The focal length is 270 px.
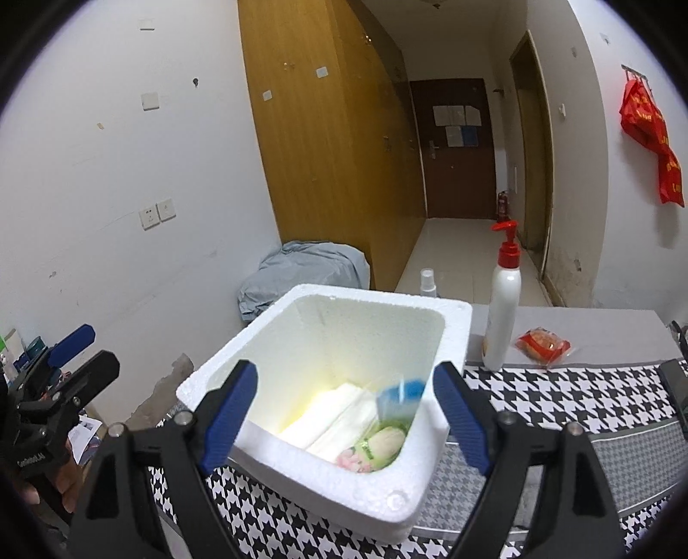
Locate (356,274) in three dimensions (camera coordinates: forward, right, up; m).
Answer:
(1.386, 0.064, 0.094)

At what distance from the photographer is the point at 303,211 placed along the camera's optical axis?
1.49m

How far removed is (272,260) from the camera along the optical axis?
149.9 cm

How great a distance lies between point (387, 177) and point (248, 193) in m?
0.98

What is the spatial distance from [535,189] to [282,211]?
235.4 centimetres

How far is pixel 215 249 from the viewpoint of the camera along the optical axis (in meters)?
1.18

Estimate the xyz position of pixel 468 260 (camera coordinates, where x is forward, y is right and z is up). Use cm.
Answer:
(228.1, 117.2, 30.6)

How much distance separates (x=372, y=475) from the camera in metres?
0.10

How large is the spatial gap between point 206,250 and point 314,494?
49.16 inches

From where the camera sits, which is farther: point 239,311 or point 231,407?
point 239,311

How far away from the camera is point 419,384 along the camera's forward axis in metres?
0.20

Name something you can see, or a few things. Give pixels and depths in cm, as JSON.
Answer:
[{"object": "white foam box", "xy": [344, 486], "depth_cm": 9.5}, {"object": "blurred blue-and-white packet", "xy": [402, 394], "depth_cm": 19.3}, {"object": "houndstooth tablecloth", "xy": [537, 404], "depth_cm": 24.7}]

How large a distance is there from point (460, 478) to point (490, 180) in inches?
148.56

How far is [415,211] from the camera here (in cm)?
281.6

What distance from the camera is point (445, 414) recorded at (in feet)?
0.30

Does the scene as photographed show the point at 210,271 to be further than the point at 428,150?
No

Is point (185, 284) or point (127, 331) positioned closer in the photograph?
point (127, 331)

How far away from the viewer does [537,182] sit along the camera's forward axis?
1900mm
